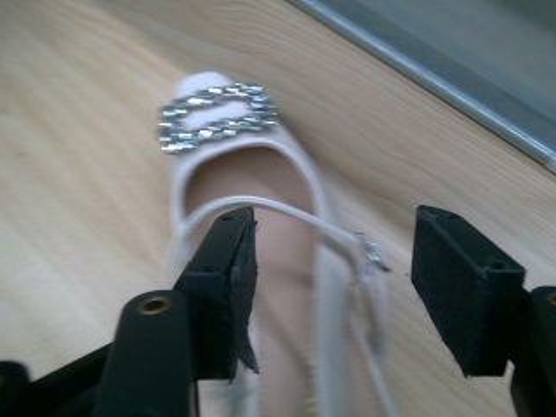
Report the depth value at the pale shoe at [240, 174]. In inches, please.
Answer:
8.2 in.
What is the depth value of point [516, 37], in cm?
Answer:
23.6 cm.
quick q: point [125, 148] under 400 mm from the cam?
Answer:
Yep.
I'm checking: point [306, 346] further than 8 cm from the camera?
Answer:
Yep.
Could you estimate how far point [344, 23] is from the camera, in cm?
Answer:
24.9 cm.
